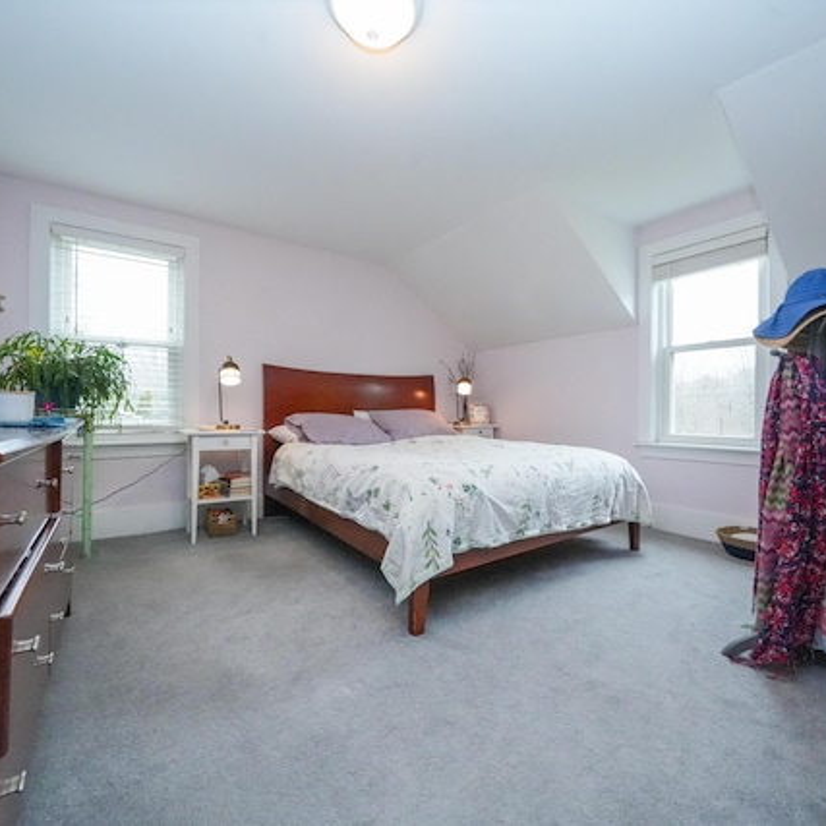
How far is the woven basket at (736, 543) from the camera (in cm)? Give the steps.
Opposite edges: (716, 534), (757, 534)
Real span ~ 25.6 cm
Span in pixels = 757 - 716 = 41 px
Focal length ~ 460 px
Distance = focal length * real span / span in pixels = 460 * 25.6 / 41 = 287.2 cm
